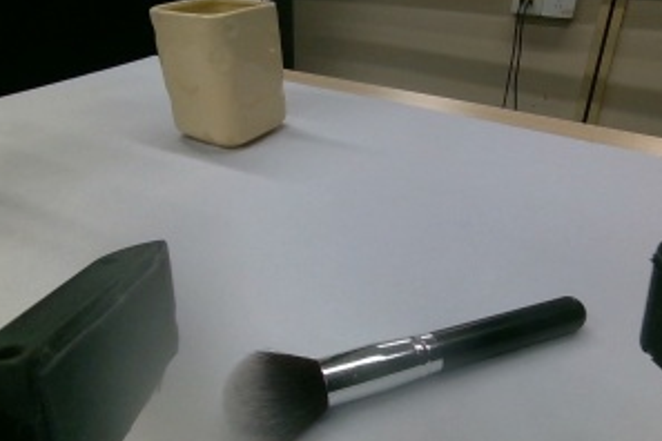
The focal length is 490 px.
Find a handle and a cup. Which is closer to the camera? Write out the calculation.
Handle: pixel (475, 341), depth ≈ 21.0 cm
Cup: pixel (217, 30), depth ≈ 35.6 cm
Comparison: 21.0 < 35.6
Answer: handle
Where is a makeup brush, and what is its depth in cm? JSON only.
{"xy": [284, 386], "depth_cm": 18.2}
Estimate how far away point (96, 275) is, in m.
0.074
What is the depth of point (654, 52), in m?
1.301
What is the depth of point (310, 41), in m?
1.766
